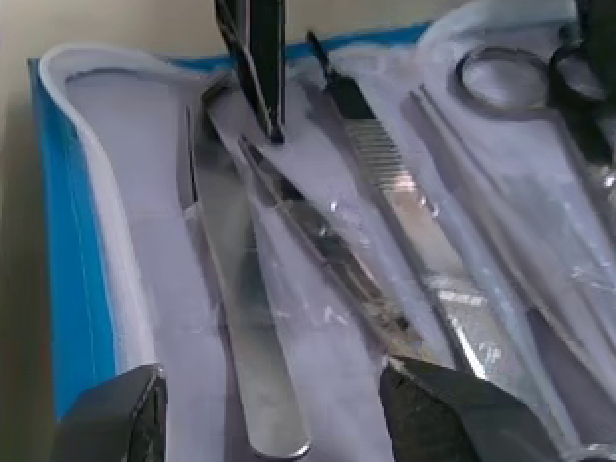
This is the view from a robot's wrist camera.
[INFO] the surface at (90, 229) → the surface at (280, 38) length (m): 0.062
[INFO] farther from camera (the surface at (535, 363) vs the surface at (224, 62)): surface at (224, 62)
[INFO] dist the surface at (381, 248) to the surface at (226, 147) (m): 0.042
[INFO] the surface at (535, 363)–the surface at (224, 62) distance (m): 0.102
